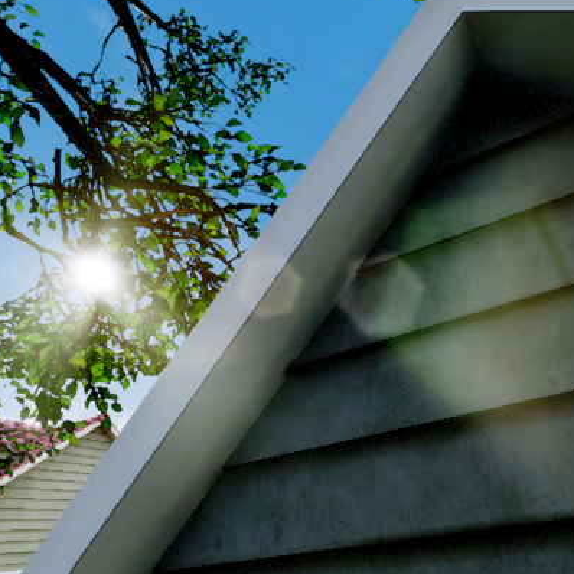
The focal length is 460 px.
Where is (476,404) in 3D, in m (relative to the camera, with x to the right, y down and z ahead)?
(0.47, 0.29, 1.10)

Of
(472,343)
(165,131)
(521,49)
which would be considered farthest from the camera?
(165,131)

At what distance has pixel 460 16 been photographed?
1.26 m

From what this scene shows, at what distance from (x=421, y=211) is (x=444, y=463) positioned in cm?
74

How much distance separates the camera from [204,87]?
37.7 ft

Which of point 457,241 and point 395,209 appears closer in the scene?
point 457,241

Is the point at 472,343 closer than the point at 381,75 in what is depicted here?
Yes

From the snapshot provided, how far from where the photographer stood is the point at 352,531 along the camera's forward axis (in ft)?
3.74

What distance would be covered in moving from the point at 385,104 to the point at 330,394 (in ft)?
2.73

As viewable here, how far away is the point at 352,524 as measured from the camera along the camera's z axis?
115 cm

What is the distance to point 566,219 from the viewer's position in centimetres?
118

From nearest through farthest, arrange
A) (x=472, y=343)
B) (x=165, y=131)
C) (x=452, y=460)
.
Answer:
(x=452, y=460)
(x=472, y=343)
(x=165, y=131)

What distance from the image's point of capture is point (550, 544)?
93 centimetres

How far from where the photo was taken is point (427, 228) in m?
1.38

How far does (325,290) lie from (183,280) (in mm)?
3149

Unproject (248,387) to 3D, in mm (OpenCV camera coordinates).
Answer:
(-107, 290, 1337)

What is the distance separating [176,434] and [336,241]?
68 centimetres

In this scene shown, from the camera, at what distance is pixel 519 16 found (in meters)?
1.17

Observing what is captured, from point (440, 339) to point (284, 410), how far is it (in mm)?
507

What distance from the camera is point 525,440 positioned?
3.37 ft

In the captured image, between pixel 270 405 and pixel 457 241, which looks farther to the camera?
pixel 270 405

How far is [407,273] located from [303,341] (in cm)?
38

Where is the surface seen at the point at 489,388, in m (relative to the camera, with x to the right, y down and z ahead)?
(0.50, 0.25, 1.10)
